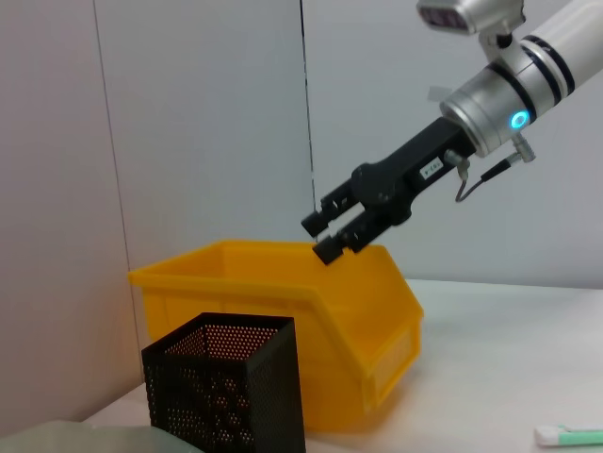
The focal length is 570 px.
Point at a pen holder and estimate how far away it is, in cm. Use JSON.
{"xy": [222, 375], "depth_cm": 32.2}
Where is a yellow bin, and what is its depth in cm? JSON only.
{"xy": [354, 309], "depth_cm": 53.8}
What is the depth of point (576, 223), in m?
0.756
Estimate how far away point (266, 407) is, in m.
0.338
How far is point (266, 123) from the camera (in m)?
0.773
